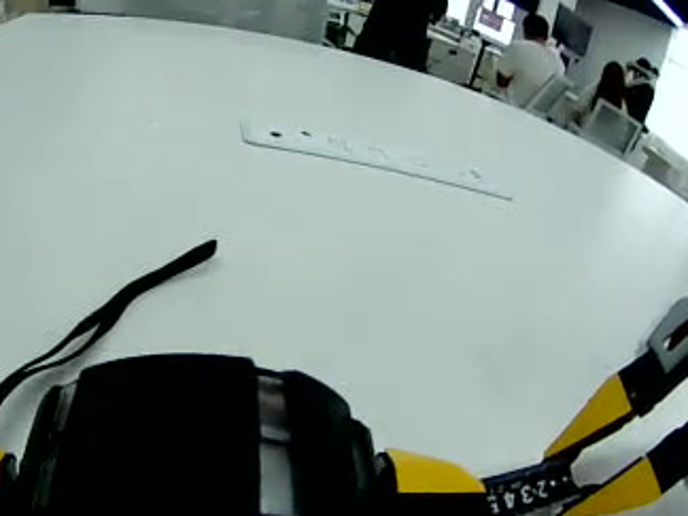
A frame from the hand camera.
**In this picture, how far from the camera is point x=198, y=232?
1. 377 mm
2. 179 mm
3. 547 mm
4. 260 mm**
4

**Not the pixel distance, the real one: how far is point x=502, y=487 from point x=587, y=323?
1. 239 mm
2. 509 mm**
1

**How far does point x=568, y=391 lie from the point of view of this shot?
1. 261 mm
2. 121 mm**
1

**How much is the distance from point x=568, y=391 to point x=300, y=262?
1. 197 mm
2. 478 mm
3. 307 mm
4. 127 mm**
1

